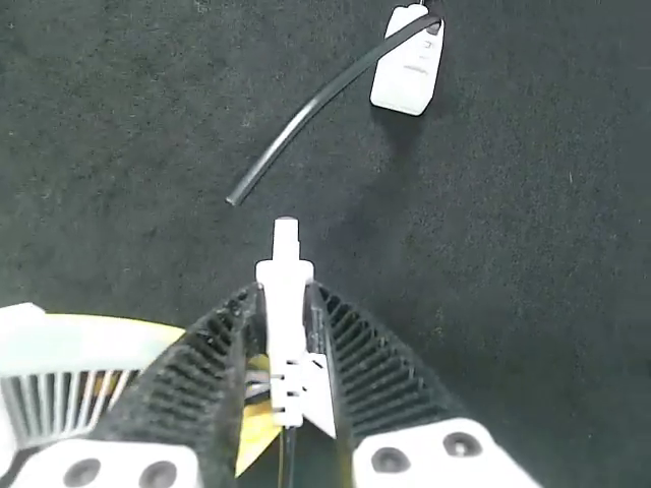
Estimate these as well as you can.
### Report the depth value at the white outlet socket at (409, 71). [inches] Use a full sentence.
Looking through the camera, the white outlet socket at (409, 71) is about 8.1in away.

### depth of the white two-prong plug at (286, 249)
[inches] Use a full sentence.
The white two-prong plug at (286, 249) is at a depth of 5.2in.

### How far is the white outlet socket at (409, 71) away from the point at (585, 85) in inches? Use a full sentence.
As the crow flies, the white outlet socket at (409, 71) to the point at (585, 85) is 4.4in.

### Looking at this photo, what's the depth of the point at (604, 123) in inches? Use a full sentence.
In camera coordinates, the point at (604, 123) has a depth of 9.8in.

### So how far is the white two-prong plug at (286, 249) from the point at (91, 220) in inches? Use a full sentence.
Taking depth into account, the white two-prong plug at (286, 249) and the point at (91, 220) are 4.8in apart.

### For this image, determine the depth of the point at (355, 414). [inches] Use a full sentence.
The point at (355, 414) sits 3.3in from the camera.

